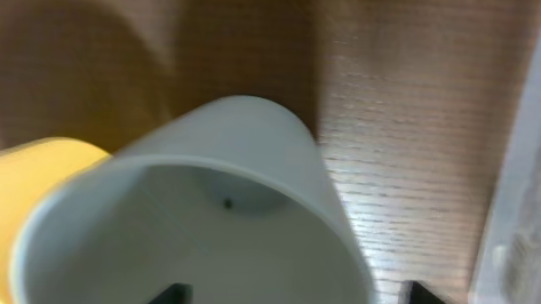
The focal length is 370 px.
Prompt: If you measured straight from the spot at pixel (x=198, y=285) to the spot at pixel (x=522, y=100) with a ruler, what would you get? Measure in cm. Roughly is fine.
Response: The real-world distance between the spot at pixel (x=198, y=285) and the spot at pixel (x=522, y=100) is approximately 13 centimeters.

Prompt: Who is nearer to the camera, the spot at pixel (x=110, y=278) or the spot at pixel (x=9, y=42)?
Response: Of the spot at pixel (x=110, y=278) and the spot at pixel (x=9, y=42), the lower depth value goes to the spot at pixel (x=110, y=278).

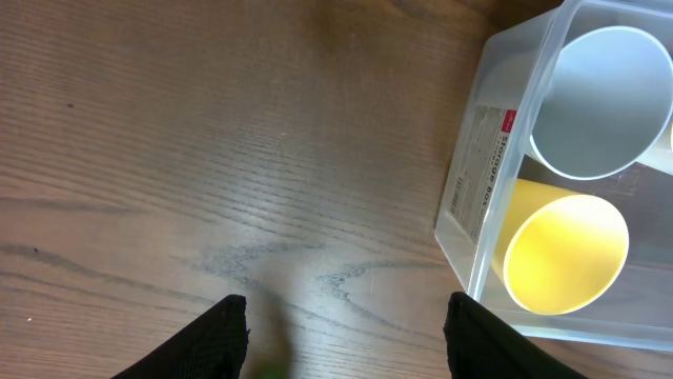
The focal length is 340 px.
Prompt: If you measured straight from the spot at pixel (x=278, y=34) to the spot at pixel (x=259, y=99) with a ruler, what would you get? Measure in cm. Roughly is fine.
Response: The real-world distance between the spot at pixel (x=278, y=34) and the spot at pixel (x=259, y=99) is approximately 5 centimeters.

